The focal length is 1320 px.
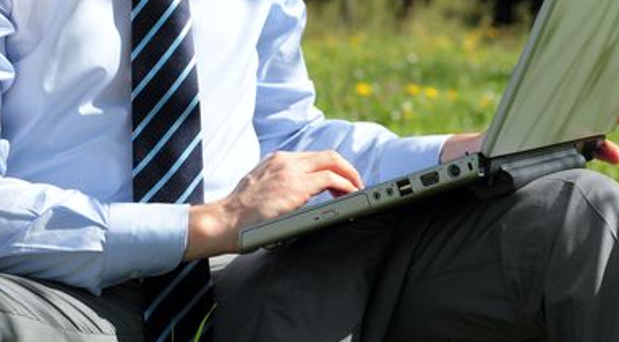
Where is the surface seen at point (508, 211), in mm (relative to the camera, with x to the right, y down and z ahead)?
(292, 60, 1933)

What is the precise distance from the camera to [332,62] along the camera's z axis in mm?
6966

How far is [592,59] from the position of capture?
1.95m

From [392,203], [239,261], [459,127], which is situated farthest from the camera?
[459,127]

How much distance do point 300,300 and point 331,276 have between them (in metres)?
0.06

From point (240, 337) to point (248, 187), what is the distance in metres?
0.26

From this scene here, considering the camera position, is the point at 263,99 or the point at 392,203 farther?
the point at 263,99

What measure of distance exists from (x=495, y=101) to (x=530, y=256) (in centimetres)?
400

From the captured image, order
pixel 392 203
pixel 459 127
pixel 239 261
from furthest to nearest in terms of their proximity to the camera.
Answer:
pixel 459 127, pixel 239 261, pixel 392 203

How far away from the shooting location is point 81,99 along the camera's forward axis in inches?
83.4

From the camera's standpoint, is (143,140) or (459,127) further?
(459,127)

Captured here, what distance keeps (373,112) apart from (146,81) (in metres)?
3.21

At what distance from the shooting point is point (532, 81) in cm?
178

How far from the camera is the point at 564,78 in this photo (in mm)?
1886

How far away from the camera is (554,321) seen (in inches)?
73.4

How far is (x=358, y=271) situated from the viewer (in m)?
2.00

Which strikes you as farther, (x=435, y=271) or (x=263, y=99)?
(x=263, y=99)

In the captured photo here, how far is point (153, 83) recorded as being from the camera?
6.95 feet

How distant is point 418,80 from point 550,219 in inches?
189

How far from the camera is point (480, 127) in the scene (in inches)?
208

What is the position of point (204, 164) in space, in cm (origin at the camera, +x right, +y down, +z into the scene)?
(-18, -1, 225)

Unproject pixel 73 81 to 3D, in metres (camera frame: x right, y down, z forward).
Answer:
(-0.37, -0.14, 2.10)

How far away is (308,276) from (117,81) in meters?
0.45
